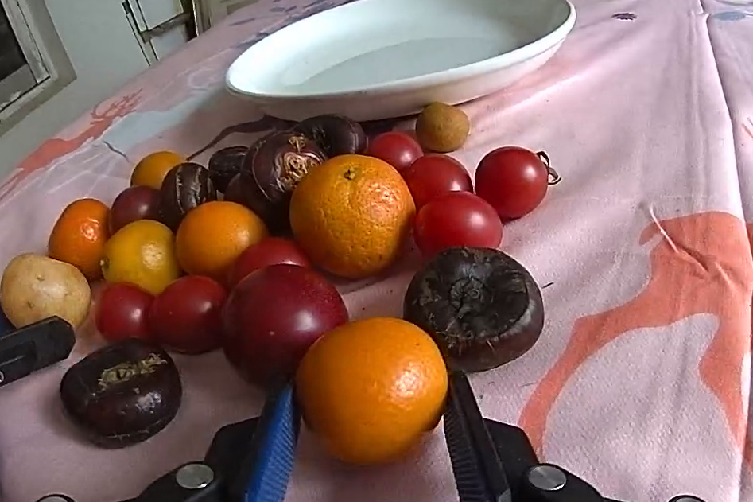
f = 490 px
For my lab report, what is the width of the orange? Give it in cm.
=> approximately 3.6 cm
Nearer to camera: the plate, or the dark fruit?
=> the dark fruit
